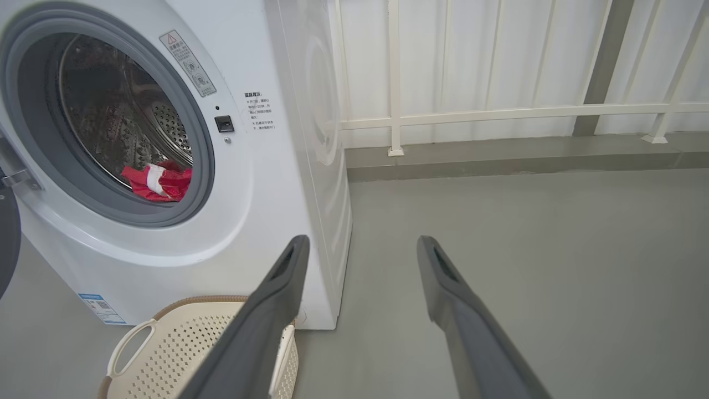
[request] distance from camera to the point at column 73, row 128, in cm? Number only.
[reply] 50.2
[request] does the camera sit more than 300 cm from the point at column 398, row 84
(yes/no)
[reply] no
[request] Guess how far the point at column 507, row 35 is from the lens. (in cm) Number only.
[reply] 112.6
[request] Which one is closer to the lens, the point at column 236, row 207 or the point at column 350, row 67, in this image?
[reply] point at column 236, row 207
